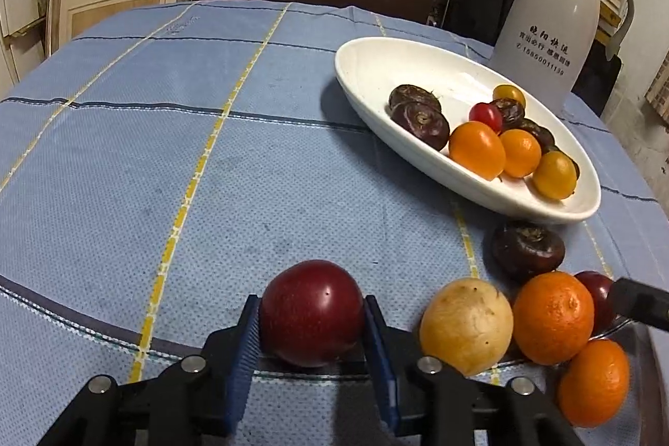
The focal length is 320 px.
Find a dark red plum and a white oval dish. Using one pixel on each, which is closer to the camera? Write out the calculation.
Dark red plum: at (312, 320), depth ≈ 9.8 cm
White oval dish: at (418, 58), depth ≈ 29.6 cm
Comparison: 9.8 < 29.6
Closer to the camera: dark red plum
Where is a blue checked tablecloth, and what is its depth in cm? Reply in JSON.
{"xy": [108, 197], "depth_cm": 15.4}
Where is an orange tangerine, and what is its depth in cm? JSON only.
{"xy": [553, 317], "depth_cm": 10.6}
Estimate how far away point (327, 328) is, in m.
0.10
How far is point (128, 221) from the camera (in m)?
0.15
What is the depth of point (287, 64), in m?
0.28
